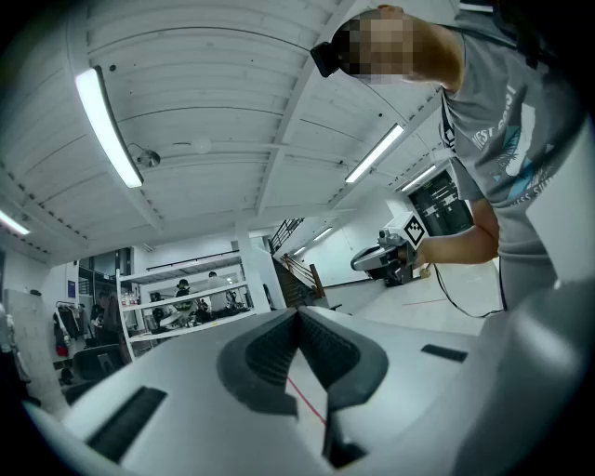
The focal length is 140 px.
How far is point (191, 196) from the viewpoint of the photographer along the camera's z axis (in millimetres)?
1981

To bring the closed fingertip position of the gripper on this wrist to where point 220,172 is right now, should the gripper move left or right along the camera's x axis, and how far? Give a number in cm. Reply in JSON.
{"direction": "left", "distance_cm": 113.9}

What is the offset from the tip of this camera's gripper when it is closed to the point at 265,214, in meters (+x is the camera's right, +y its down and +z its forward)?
(-0.748, -0.576, 3.040)

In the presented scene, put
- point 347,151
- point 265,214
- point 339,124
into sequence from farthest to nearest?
point 265,214, point 347,151, point 339,124

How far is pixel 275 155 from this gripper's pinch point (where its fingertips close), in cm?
206.3

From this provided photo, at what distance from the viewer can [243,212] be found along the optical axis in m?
2.927

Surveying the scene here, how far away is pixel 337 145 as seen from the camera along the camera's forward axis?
6.689 feet

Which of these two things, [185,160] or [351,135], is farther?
[351,135]

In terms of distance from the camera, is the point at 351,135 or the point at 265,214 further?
the point at 265,214

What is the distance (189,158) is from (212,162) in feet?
1.014

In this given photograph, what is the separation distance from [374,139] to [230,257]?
3190 millimetres

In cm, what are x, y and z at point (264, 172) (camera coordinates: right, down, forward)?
(-54.7, -106.6, 216.2)

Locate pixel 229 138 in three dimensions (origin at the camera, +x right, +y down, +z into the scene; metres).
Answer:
(-0.815, -1.181, 1.372)

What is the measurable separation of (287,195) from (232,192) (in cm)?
117.1

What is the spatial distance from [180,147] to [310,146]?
1.742 m

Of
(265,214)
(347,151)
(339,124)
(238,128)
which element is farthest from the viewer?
(265,214)

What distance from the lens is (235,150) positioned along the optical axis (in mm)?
1570

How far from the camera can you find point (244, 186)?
7.495ft

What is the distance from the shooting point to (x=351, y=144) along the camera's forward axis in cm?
208.5

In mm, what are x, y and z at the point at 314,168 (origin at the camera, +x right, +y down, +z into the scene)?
(315, -1269, 2443)

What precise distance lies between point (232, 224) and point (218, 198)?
2.275ft

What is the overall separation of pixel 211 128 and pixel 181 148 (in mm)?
438

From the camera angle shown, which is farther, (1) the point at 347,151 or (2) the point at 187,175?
(1) the point at 347,151

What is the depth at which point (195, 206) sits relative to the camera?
2.250 metres

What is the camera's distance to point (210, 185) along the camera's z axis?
1957 mm

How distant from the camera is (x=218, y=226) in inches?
106.95
